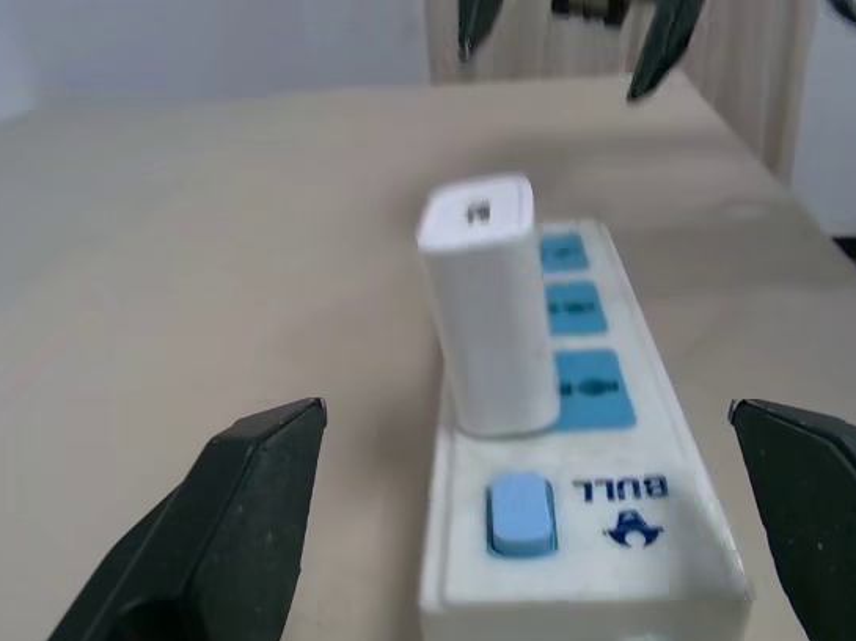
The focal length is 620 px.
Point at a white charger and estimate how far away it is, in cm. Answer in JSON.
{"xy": [585, 578], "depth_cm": 10.7}
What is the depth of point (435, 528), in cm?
12.2
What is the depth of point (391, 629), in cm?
14.3
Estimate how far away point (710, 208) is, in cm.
34.5
